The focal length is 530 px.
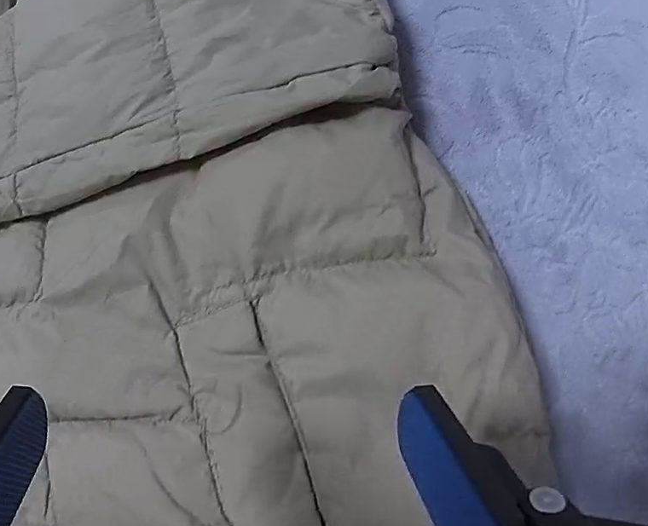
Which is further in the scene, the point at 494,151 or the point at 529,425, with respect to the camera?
the point at 494,151

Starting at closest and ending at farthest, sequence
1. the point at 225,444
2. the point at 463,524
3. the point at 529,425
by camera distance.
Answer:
the point at 463,524
the point at 529,425
the point at 225,444

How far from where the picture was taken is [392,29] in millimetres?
218

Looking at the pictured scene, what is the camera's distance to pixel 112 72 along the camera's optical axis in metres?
0.228

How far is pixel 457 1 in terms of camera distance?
23.5cm

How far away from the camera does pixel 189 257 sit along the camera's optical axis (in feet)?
0.716

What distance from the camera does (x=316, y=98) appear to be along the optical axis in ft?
0.673

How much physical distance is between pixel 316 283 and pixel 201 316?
5.2 centimetres

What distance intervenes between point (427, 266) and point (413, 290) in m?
0.011

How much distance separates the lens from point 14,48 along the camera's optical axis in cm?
26.2

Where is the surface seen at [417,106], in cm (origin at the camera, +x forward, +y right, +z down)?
(23.2, 4.5, -7.1)

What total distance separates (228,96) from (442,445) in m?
0.169

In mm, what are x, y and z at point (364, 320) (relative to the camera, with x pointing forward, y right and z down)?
(195, 15, 22)

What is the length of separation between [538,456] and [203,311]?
0.145 m

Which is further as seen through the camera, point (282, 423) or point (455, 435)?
point (282, 423)

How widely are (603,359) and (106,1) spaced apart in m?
0.296

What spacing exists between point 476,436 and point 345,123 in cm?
13.0

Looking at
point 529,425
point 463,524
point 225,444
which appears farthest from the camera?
point 225,444

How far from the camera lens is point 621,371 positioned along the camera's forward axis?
190 mm

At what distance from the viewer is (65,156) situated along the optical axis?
0.232 metres

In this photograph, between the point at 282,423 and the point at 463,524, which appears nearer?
the point at 463,524

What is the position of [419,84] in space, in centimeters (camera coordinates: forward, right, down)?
(23.3, 4.7, -8.2)

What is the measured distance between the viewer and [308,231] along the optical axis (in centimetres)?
20.6
